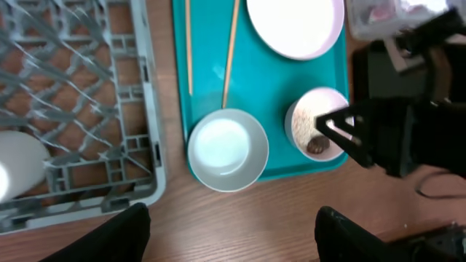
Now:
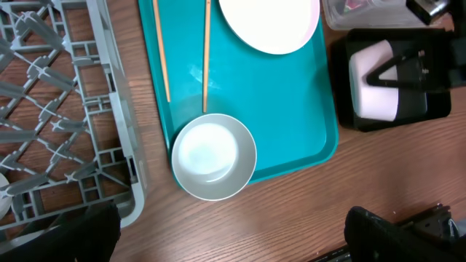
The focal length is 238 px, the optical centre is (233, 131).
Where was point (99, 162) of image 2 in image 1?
[125, 147]
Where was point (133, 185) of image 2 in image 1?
[157, 168]
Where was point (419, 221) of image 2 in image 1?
[431, 237]
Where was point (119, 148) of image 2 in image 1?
[145, 135]
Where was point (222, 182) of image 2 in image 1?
[233, 176]
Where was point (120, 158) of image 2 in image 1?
[145, 144]
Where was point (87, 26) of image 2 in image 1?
[126, 22]
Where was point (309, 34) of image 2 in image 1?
[331, 41]
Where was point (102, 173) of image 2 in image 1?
[127, 157]
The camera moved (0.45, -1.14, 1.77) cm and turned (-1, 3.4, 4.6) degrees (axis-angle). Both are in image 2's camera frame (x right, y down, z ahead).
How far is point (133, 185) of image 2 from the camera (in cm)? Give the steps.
Same point in image 1: (157, 168)
Lens distortion: small
With the camera's turn undone = (157, 168) rotated by (1, -3.4, -4.6) degrees = (145, 171)
Disparity in y = 171 − 185 = -14 px
Pixels from centre = 171 − 131 = 40 px
Depth = (focal length × move down − pixels from centre × move ahead) / disparity = (238 × (-1.14) − 40 × 1.77) / (-14) = (-271.32 − 70.8) / (-14) = -342.12 / (-14) = 24.4 cm
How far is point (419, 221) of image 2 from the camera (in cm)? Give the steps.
Same point in image 1: (431, 237)
Lens distortion: small
With the camera's turn undone = (431, 237) rotated by (1, -3.4, -4.6) degrees = (414, 213)
Disparity in y = 213 − 221 = -8 px, too small to triangulate
Depth by eye ≈ 49.1 cm
